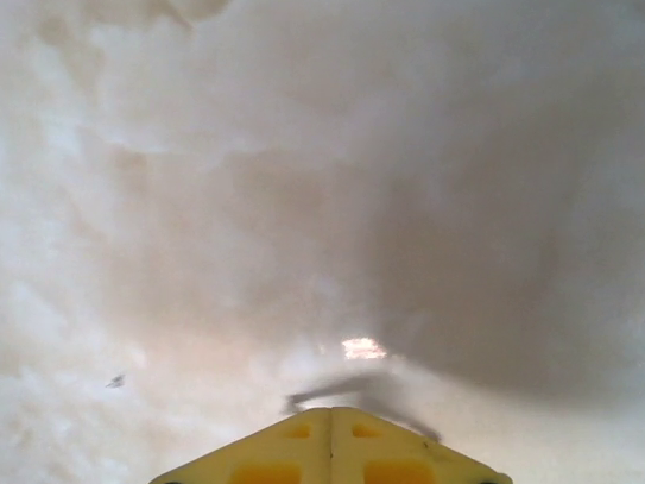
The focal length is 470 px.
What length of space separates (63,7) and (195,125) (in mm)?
44

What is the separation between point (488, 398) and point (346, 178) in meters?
0.057

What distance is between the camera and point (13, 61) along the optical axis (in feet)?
0.410

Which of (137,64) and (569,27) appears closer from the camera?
(569,27)

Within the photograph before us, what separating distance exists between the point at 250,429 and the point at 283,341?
0.108 feet

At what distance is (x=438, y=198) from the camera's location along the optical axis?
0.301 feet

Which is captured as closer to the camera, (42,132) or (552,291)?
(552,291)

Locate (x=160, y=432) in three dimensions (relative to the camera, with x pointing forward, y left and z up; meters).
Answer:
(0.147, 0.051, -0.061)

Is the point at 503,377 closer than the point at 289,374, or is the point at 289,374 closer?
the point at 503,377

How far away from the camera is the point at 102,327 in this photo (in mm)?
143

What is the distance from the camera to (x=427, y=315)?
0.100 m

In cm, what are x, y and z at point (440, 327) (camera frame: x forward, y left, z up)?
(10.0, -2.5, -1.8)

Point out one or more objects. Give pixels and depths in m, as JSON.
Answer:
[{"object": "key", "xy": [317, 393], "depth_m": 0.118}]

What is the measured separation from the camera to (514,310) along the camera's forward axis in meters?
0.092

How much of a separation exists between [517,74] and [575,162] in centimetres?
1.8

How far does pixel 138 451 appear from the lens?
155 millimetres

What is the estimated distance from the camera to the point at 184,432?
142mm

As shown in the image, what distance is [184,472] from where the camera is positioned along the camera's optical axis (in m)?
0.066
